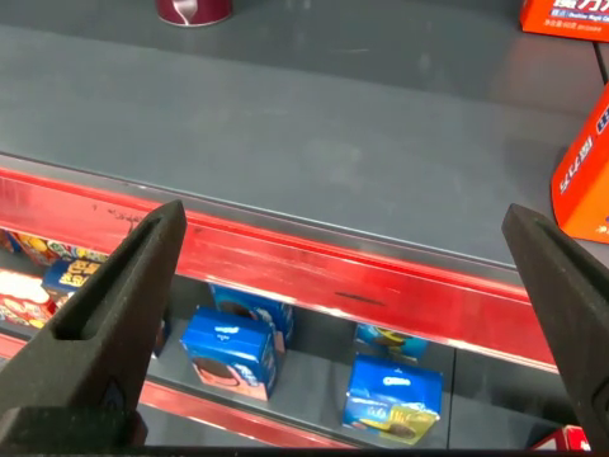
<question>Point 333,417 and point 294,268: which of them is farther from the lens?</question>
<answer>Point 333,417, I'd say.</answer>
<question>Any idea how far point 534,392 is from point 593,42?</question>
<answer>They're about 0.385 m apart.</answer>
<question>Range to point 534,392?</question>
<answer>About 0.483 m.</answer>
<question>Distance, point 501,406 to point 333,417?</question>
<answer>Straight line: 0.196 m.</answer>
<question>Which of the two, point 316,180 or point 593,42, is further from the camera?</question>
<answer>My answer is point 593,42.</answer>
